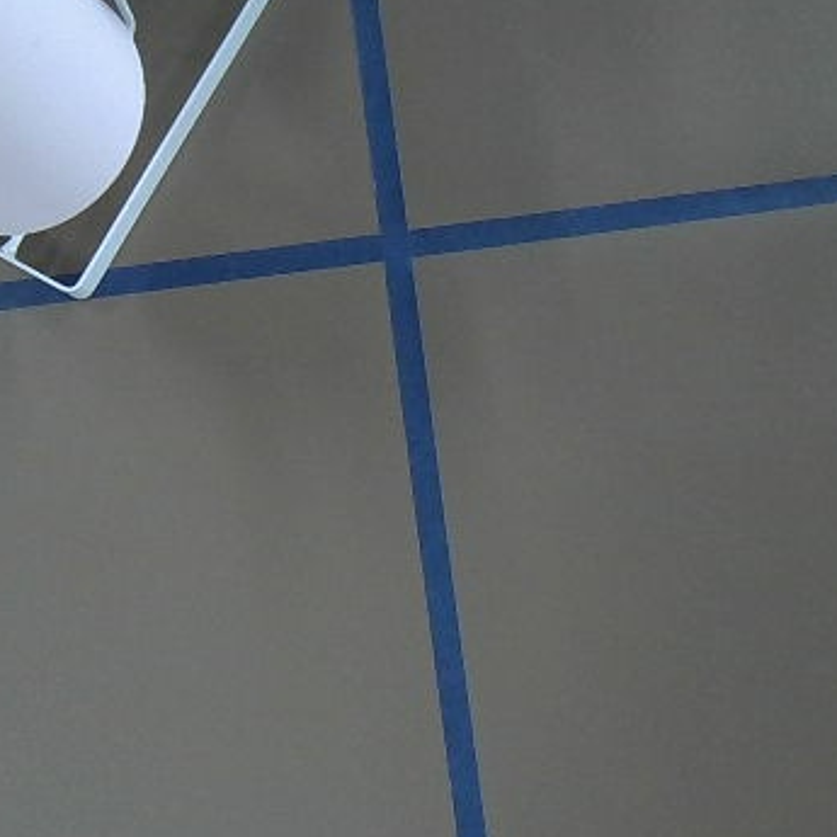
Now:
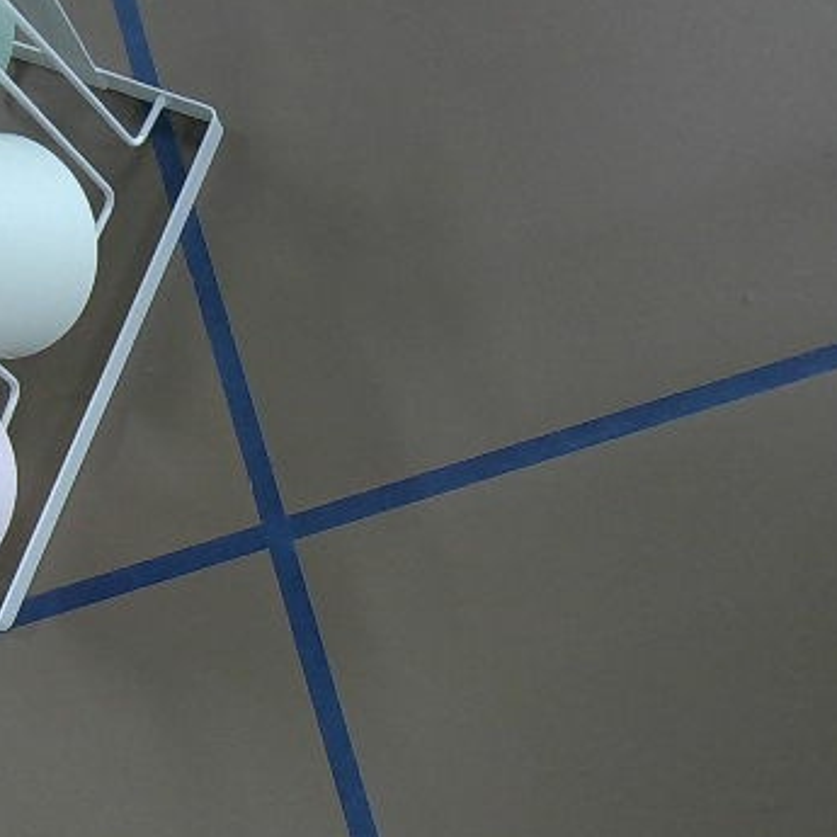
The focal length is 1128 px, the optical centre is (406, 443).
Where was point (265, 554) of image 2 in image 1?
[379, 267]
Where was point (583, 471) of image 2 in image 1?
[742, 239]
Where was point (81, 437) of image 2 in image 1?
[193, 101]
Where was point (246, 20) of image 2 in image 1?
out of view
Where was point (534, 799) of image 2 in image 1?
[623, 573]
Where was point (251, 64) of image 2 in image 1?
out of view
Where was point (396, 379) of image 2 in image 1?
[554, 99]
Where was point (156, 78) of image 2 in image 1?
out of view
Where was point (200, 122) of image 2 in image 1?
out of view
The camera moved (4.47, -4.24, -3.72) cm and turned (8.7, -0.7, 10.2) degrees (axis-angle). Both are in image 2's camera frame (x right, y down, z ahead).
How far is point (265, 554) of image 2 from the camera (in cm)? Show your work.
Same point in image 1: (379, 267)
Lens distortion: small
With the camera's turn undone = (379, 267) rotated by (-8.7, 0.7, -10.2) degrees = (378, 445)
Shift in x = 378 − 265 = 113 px
Pixels from centre = 378 − 406 = -28 px
Depth = (focal length × move right − pixels from centre × move ahead) / shift = (1128 × 4.47 − (-28) × (-3.72)) / 113 = (5042.16 − 104.16) / 113 = 4938 / 113 = 43.7 cm
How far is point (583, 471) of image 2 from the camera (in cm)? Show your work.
Same point in image 1: (742, 239)
Lens distortion: small
With the camera's turn undone = (742, 239) rotated by (-8.7, 0.7, -10.2) degrees = (725, 355)
Shift in x = 725 − 583 = 142 px
Pixels from centre = 725 − 406 = 319 px
Depth = (focal length × move right − pixels from centre × move ahead) / shift = (1128 × 4.47 − 319 × (-3.72)) / 142 = (5042.16 − (-1186.68)) / 142 = 6228.84 / 142 = 43.9 cm
